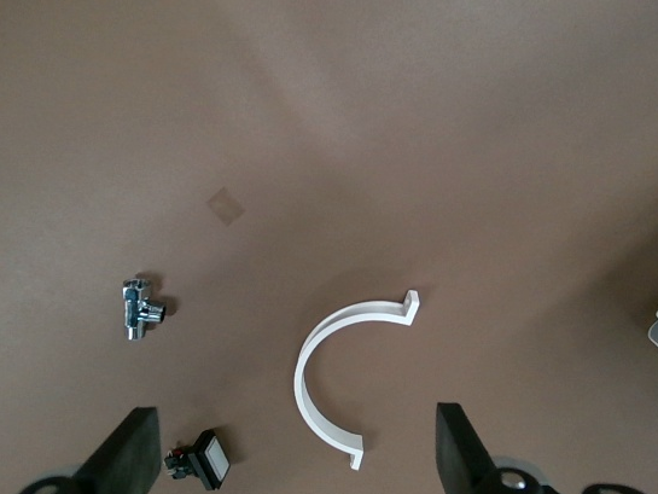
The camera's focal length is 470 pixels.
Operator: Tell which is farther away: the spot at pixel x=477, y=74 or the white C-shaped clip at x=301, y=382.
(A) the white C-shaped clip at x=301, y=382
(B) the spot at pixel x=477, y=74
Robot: A
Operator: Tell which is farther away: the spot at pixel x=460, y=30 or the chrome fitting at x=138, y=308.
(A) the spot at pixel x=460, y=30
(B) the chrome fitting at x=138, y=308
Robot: B
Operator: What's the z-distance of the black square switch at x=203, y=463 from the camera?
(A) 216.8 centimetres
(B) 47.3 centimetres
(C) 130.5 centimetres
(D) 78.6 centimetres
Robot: B
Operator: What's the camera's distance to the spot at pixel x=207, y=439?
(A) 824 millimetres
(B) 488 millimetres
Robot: B
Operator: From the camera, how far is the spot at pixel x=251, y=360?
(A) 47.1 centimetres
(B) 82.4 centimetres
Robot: A
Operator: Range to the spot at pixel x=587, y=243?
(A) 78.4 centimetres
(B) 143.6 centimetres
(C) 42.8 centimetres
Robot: C
